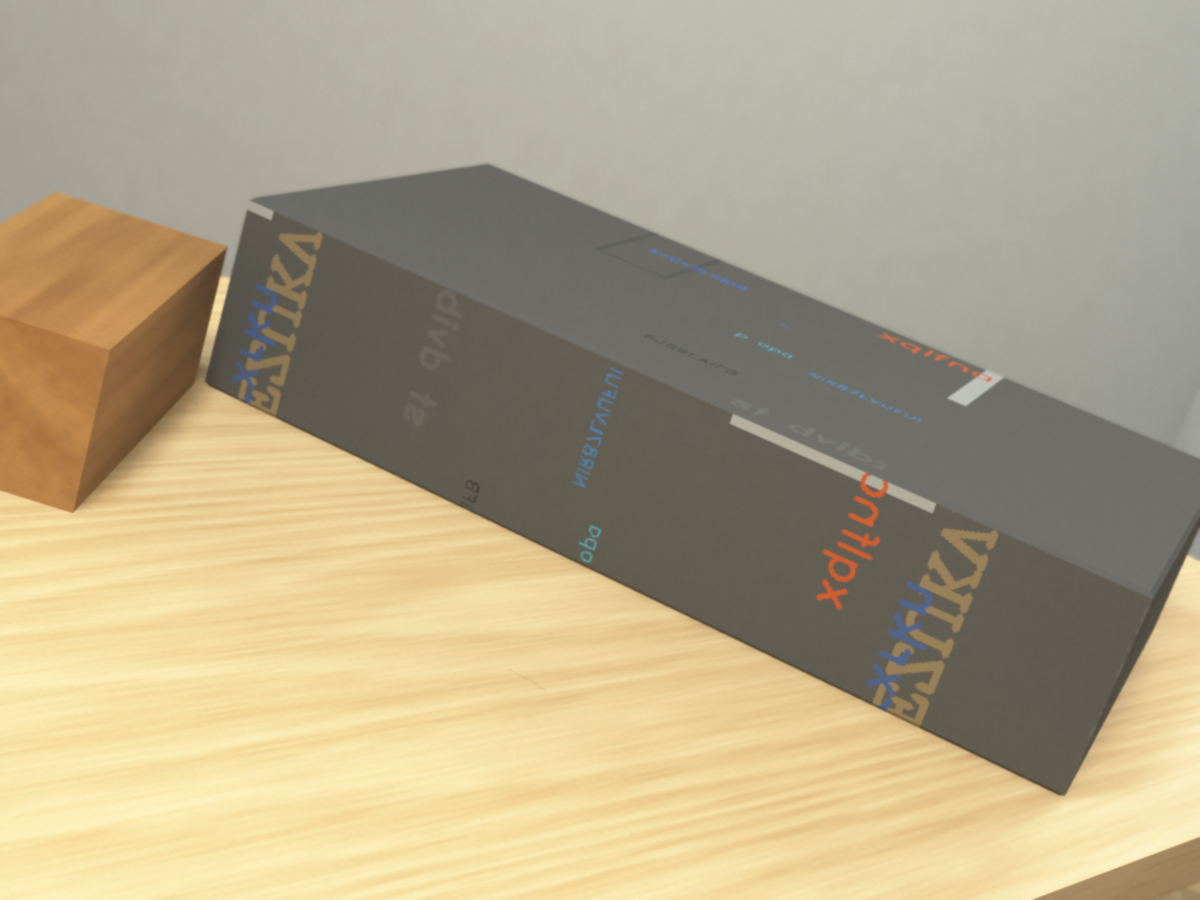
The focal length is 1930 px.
What's the depth of the block @ (93, 340) in this frame (millimetres)? Answer: ~273 millimeters
Tell me the distance between the box @ (722, 448) and the surface at (1185, 747). Give it in millimetres. Answer: ~97 millimeters
Estimate how far from the lens the box @ (722, 448) is. Give it in millimetres. Answer: ~303 millimeters
